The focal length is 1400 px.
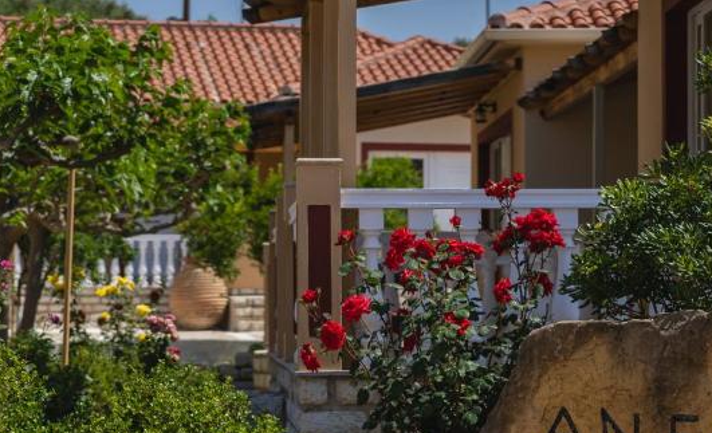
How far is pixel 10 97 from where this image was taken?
8.96m

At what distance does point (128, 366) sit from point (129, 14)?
4051 centimetres

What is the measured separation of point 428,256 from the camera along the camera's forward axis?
658 cm

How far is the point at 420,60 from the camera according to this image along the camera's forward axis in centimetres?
2542

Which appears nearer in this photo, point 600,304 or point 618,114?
point 600,304

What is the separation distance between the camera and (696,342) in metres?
5.75

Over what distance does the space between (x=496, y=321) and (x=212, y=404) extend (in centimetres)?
152

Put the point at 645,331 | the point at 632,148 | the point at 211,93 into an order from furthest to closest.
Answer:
1. the point at 211,93
2. the point at 632,148
3. the point at 645,331

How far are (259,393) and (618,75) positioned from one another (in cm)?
496

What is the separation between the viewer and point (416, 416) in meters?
6.36

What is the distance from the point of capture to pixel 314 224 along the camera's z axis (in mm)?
7419

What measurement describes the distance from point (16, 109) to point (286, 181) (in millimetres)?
1846

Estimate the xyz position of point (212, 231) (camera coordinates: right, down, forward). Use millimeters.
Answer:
(-1903, 196, 18532)

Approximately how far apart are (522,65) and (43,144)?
21.7 feet

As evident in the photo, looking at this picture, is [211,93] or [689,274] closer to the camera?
[689,274]

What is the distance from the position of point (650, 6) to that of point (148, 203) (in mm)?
4508

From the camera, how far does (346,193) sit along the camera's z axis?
7447mm

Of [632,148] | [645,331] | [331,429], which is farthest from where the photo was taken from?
[632,148]

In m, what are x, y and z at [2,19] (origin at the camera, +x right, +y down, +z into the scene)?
(-6.62, -3.68, 26.09)

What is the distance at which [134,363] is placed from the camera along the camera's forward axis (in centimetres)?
960

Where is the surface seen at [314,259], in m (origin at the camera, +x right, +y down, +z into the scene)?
(-0.22, 0.23, 7.43)

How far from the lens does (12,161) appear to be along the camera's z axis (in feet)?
31.3

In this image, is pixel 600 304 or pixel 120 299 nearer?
pixel 600 304
